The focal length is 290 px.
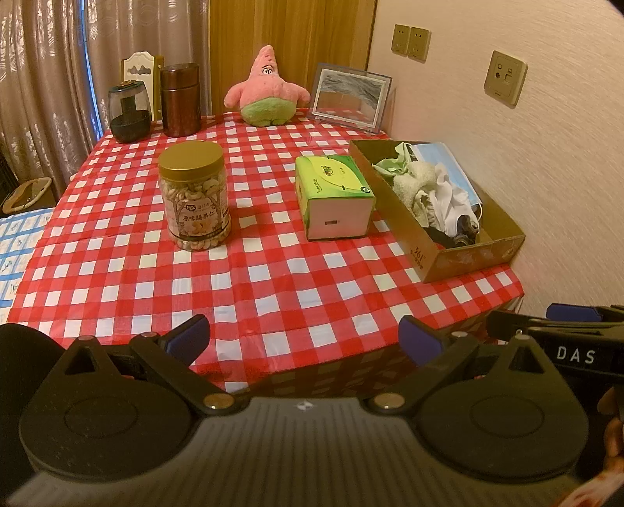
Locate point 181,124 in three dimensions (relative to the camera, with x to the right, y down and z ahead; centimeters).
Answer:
(-32.4, -32.4, 67.6)

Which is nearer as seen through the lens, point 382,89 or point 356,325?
point 356,325

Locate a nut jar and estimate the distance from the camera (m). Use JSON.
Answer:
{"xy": [194, 194], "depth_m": 0.351}

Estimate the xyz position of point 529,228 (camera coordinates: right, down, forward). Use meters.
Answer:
(0.377, -0.031, 0.379)

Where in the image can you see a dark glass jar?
(130, 111)

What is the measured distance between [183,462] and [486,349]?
96mm

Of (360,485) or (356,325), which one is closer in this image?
(360,485)

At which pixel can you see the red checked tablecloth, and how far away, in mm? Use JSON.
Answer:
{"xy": [273, 280], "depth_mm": 377}

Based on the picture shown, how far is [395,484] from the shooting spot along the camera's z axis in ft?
0.117

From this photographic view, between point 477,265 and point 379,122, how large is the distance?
0.499 m

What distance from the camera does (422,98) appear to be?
0.605 metres

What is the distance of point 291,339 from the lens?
0.317m

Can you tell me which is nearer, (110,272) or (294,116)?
(110,272)

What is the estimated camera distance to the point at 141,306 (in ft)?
1.077

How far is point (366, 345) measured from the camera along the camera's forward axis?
316 millimetres

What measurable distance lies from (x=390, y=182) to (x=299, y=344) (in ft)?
1.099

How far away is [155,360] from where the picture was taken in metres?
0.074

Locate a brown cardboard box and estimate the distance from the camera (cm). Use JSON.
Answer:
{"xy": [428, 253], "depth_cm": 36.4}

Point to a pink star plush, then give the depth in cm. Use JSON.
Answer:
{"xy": [267, 91], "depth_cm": 67.3}

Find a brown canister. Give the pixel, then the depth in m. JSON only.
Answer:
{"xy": [181, 99], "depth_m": 0.631}

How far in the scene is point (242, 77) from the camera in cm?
75.3

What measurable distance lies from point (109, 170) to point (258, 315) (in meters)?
0.528

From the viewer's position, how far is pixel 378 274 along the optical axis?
1.299ft
